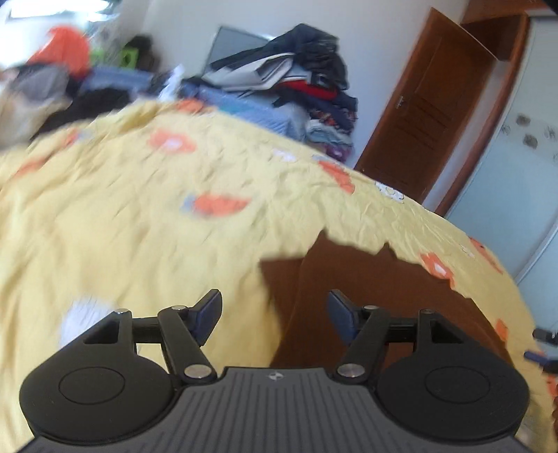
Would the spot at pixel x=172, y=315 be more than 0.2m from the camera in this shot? No
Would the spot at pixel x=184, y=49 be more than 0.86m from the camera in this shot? Yes
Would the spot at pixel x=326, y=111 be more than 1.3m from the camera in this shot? Yes
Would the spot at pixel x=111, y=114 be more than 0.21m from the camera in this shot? Yes
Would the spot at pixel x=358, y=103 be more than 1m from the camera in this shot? Yes
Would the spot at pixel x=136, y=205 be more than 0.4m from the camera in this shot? No
